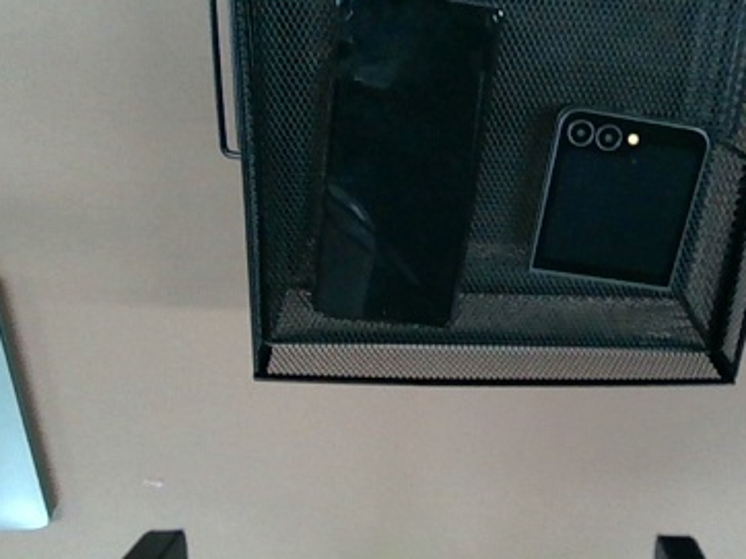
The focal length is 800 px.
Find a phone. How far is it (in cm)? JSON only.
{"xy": [415, 56], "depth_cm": 34.4}
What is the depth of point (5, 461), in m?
0.580
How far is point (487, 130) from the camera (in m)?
0.376
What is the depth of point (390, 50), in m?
0.343
